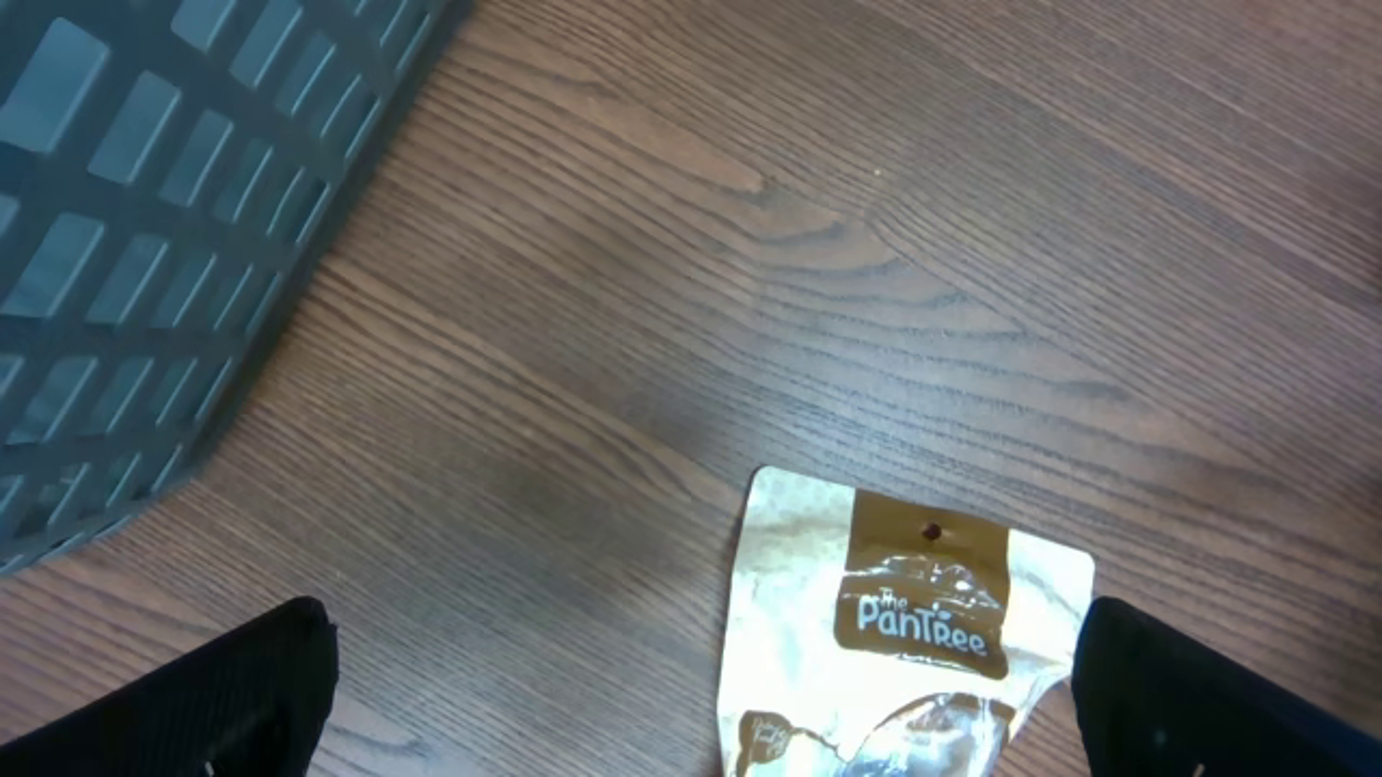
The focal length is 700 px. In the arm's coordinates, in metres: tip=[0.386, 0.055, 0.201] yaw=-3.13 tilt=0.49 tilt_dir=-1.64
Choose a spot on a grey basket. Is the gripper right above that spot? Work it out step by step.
Grey basket: at (204, 111)
Spot straight below the gripper: (670, 484)
Error right in the picture ~ -0.119 m
Error up in the picture ~ 0.104 m
Picture right, in the arm's axes = (cos(yaw), sin(yaw)) = (cos(-3.13), sin(-3.13)) = (-1.000, -0.012)
Picture up, in the arm's axes = (-sin(yaw), cos(yaw)) = (0.012, -1.000)
Move = error right * picture right + error up * picture up = -0.119 * (-1.000, -0.012) + 0.104 * (0.012, -1.000) = (0.120, -0.103) m
Goal = tip + move = (0.386, 0.055) + (0.120, -0.103) = (0.506, -0.048) m
Length of the move = sqrt(0.120**2 + (-0.103)**2) = 0.158 m
Lined up (within 0.02 m)? 0.158 >= 0.02, so no
